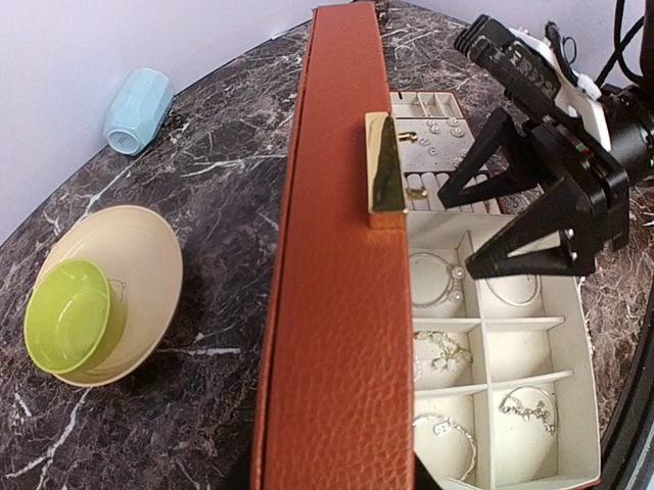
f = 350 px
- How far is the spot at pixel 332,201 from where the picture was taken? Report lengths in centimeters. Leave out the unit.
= 8.1
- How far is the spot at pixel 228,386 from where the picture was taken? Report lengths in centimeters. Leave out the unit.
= 27.4
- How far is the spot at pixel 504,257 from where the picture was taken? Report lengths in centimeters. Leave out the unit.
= 17.8
